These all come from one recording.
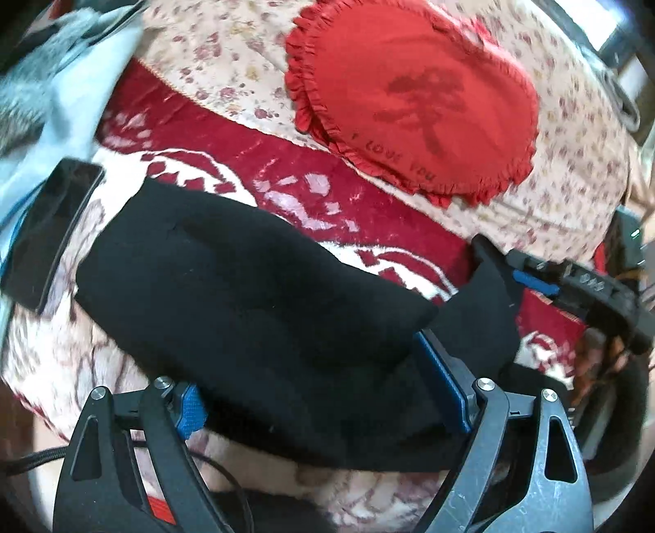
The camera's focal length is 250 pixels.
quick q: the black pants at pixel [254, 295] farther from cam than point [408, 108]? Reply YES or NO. NO
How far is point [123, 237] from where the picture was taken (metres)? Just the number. 0.132
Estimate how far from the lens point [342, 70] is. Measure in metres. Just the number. 0.244
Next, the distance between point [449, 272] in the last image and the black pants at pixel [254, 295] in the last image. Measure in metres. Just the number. 0.208
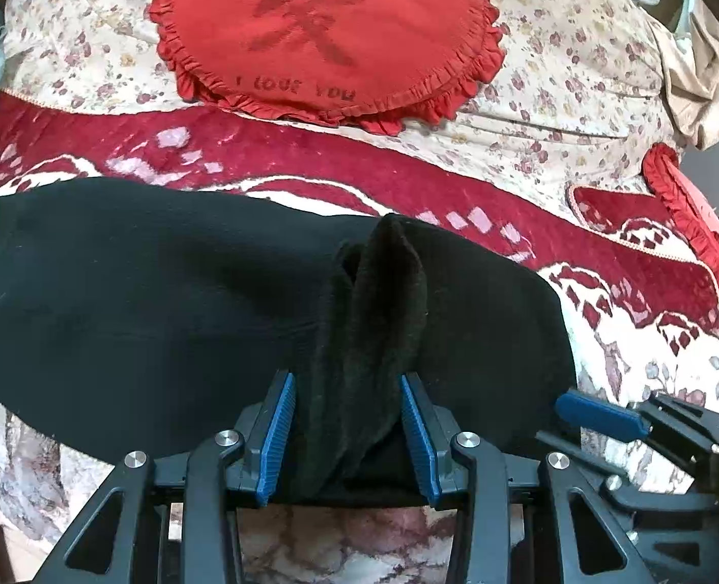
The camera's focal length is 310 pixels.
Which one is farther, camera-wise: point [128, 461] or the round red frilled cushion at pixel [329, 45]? round red frilled cushion at pixel [329, 45]
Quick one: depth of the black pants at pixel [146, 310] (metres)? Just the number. 0.114
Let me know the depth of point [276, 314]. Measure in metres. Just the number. 0.131
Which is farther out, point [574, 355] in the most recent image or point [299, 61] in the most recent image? point [299, 61] in the most recent image
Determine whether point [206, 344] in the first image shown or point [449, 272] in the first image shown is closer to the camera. point [206, 344] in the first image shown
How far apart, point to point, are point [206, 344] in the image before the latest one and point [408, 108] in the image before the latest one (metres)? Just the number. 0.327
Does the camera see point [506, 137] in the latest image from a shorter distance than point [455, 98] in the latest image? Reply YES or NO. NO
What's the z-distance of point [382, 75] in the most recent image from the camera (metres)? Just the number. 0.282
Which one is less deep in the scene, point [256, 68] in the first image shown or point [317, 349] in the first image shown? point [317, 349] in the first image shown
